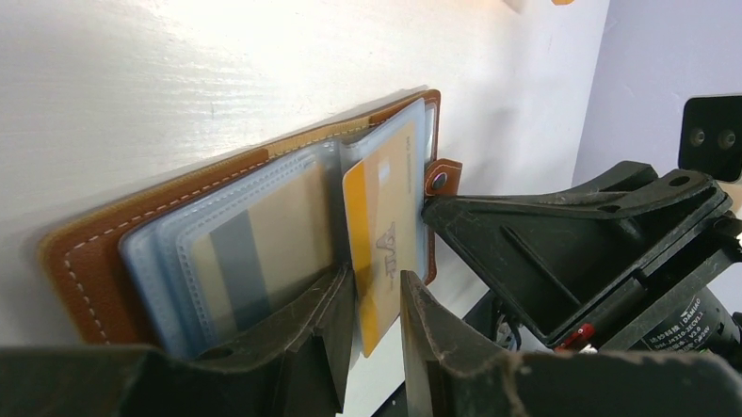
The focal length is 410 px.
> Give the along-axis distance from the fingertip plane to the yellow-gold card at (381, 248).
15 millimeters
